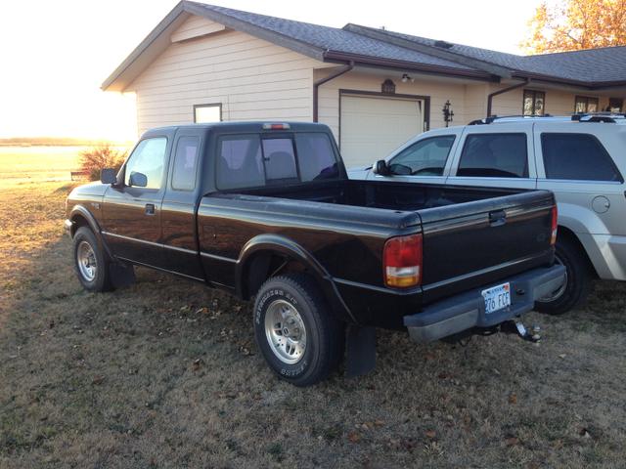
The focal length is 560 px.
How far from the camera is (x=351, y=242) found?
3457 mm

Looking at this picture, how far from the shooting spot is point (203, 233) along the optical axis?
4.63 meters

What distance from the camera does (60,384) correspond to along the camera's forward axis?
416 cm

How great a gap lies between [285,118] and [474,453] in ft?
29.4

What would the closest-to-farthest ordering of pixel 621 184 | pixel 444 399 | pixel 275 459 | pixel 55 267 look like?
pixel 275 459 → pixel 444 399 → pixel 621 184 → pixel 55 267

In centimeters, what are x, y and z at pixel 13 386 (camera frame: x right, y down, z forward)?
(-222, 112, 412)

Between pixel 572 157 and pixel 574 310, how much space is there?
60.5 inches

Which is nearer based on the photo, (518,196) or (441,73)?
(518,196)

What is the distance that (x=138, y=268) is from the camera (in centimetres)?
746

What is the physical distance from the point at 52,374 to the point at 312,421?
6.97 ft

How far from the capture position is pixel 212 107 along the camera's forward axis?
13.1 m

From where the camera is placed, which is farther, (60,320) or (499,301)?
(60,320)

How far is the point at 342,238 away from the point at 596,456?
6.36ft

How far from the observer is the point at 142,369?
4398 millimetres

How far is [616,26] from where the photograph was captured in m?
32.3

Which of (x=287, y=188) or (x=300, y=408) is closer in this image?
(x=300, y=408)

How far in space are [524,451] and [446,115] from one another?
10.7 metres

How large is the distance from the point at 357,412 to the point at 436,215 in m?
1.44

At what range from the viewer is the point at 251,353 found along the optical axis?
469 centimetres

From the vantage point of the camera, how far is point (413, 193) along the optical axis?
5.18 metres

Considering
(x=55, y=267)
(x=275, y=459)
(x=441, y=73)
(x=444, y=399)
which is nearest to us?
(x=275, y=459)

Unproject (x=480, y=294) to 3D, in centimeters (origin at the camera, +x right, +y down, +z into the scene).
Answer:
(109, 39, 363)

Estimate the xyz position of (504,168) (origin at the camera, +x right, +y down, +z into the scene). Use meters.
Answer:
(2.02, -0.70, 5.90)
